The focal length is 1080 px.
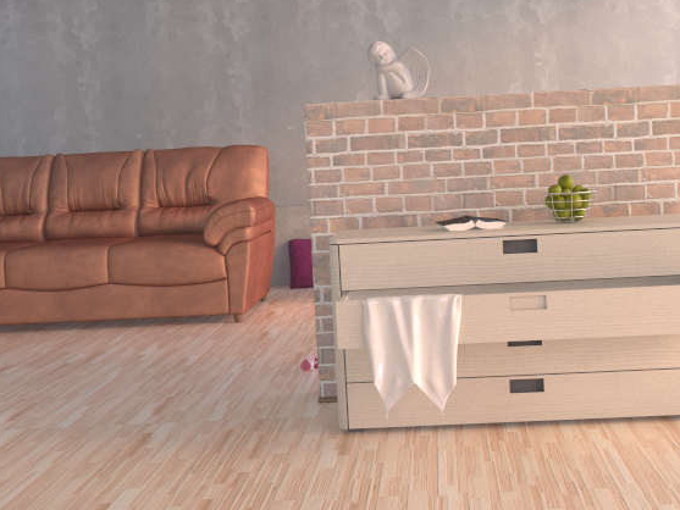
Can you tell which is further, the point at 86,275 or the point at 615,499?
the point at 86,275

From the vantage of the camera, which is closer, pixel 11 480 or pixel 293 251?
pixel 11 480

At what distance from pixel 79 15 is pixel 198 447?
4881 millimetres

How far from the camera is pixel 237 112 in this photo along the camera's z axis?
24.5 ft

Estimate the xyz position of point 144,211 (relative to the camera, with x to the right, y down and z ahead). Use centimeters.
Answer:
(-115, -26, 648)

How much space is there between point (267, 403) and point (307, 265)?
3290 mm

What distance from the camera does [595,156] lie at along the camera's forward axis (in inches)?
146

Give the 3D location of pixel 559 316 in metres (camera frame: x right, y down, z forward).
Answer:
(0.64, 0.18, 3.11)

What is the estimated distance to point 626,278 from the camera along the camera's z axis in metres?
3.43

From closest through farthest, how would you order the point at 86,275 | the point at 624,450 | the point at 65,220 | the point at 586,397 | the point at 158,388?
the point at 624,450, the point at 586,397, the point at 158,388, the point at 86,275, the point at 65,220

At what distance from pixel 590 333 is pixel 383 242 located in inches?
27.2

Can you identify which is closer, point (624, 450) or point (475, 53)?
point (624, 450)

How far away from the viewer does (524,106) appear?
3717 mm

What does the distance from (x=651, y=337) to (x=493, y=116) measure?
948 mm

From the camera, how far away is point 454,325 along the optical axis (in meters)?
3.13

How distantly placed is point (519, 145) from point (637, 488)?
4.60 ft

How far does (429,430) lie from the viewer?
341 cm

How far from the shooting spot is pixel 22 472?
3.24 metres

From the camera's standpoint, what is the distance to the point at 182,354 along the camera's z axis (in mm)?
5015

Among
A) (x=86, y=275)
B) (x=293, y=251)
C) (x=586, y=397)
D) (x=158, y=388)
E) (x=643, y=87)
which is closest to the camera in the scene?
(x=586, y=397)

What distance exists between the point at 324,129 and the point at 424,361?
1.02 meters

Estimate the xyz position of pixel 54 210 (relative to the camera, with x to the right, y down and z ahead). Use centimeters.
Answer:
(-170, -27, 655)

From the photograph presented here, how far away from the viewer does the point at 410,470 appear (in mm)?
3006
